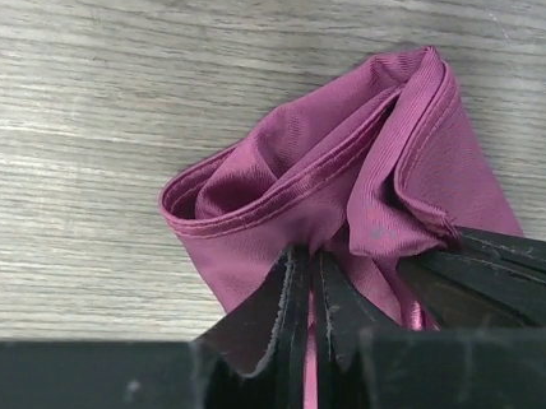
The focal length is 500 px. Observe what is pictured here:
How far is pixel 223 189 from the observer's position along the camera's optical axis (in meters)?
0.143

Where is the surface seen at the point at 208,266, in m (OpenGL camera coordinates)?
(-0.019, -0.018, -0.150)

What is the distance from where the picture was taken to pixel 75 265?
16.2 cm

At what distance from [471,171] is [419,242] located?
0.043 meters

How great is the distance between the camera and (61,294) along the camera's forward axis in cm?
16.6

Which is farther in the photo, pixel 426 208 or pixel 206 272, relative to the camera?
pixel 206 272

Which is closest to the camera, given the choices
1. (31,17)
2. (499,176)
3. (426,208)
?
(426,208)

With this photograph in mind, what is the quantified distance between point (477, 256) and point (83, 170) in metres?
0.112

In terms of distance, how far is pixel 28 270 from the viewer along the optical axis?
0.532 ft

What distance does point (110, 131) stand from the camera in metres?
0.148

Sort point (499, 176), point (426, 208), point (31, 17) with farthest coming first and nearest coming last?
point (499, 176)
point (31, 17)
point (426, 208)

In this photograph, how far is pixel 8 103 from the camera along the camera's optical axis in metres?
0.143

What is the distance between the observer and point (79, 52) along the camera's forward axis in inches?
5.49

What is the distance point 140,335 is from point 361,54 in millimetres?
117

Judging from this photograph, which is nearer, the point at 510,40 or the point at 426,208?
the point at 426,208

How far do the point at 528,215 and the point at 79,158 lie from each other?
14.6cm

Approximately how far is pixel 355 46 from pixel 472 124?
0.045m

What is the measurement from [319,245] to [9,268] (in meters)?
0.096

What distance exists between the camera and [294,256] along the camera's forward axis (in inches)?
5.28

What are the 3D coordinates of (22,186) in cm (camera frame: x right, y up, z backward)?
(-7.2, 0.5, -15.2)

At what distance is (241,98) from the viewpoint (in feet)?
0.480

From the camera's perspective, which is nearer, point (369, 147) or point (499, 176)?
point (369, 147)

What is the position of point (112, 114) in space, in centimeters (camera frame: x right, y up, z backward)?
(-4.5, 2.6, -14.6)
